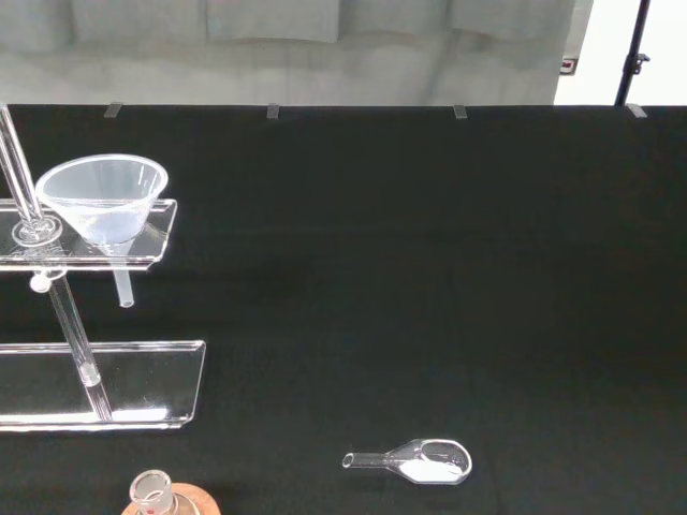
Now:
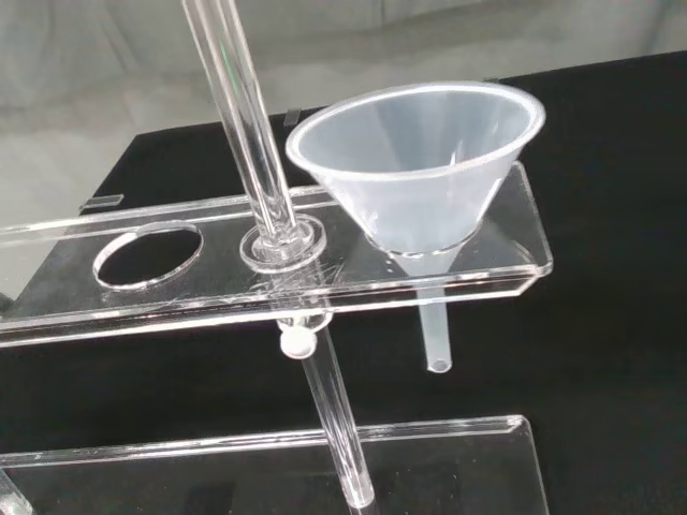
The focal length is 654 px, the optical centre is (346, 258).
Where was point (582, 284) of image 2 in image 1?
[271, 267]
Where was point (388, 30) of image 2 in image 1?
[212, 45]
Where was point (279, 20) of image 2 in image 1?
[118, 24]
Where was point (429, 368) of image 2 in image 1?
[121, 305]
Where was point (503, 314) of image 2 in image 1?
[217, 282]
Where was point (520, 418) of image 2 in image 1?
[202, 342]
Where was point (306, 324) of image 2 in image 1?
[48, 275]
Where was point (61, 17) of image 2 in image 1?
out of view
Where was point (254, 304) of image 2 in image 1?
[15, 261]
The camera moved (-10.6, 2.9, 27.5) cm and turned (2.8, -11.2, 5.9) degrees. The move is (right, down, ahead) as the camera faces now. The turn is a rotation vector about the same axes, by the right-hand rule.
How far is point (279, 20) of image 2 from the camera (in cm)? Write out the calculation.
Same point in image 1: (118, 24)
Lens distortion: small
Without the rotation = (118, 24) rotated by (-2.8, 11.2, -5.9) degrees = (237, 87)
Shift in y = 87 - 20 = 67 px
Pixels from centre = 87 - 258 = -171 px
Depth = (focal length * move down - pixels from centre * move ahead) / shift = (654 * 2.9 - (-171) * 27.5) / 67 = (1896.6 - (-4702.5)) / 67 = 6599.1 / 67 = 98.5 cm
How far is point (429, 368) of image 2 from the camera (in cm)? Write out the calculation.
Same point in image 1: (121, 305)
Lens distortion: small
Without the rotation = (121, 305) rotated by (-2.8, 11.2, -5.9) degrees = (263, 350)
Shift in x = 263 - 429 = -166 px
Pixels from centre = 263 - 346 = -83 px
Depth = (focal length * move right - pixels from centre * move ahead) / shift = (654 * (-10.6) - (-83) * 27.5) / (-166) = (-6932.4 - (-2282.5)) / (-166) = -4649.9 / (-166) = 28.0 cm
